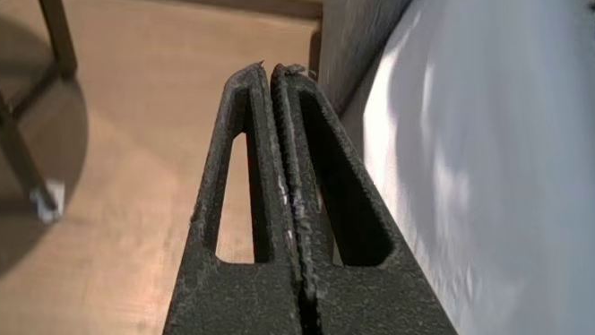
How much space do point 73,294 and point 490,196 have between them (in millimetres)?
616

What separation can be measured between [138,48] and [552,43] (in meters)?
0.819

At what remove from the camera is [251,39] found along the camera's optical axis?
1.049 m

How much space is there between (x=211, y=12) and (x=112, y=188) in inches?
16.09

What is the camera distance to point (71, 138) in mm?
883

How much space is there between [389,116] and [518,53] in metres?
0.153

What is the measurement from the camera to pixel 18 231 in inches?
31.40

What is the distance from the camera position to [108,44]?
991 millimetres

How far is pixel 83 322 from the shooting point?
0.758 metres

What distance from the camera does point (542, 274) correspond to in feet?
0.980

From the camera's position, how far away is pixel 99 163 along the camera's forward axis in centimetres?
87.2

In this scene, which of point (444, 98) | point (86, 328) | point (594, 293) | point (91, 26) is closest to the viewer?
point (594, 293)

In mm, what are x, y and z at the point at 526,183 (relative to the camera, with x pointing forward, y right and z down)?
(319, 115, 7)

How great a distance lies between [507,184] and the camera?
0.334 meters

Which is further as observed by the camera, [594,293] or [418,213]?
[418,213]

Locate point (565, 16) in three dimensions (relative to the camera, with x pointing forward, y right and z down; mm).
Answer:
(301, 131, -76)

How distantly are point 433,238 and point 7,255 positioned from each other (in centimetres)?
63.0

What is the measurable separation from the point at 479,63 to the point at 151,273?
1.914 ft

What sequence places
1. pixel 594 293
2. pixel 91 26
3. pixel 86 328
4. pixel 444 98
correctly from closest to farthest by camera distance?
pixel 594 293 → pixel 444 98 → pixel 86 328 → pixel 91 26

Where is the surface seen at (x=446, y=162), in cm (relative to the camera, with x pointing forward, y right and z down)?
(39.5, 9.4, -0.4)

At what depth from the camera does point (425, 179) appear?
0.418 meters

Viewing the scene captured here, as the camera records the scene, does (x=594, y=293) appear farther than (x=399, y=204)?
No

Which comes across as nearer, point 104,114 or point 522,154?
point 522,154
